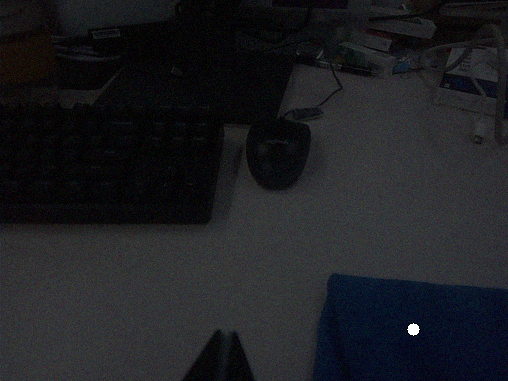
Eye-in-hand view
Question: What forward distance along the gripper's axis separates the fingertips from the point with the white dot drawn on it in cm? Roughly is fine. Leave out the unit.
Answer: 8

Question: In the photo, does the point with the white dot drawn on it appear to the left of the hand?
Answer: No

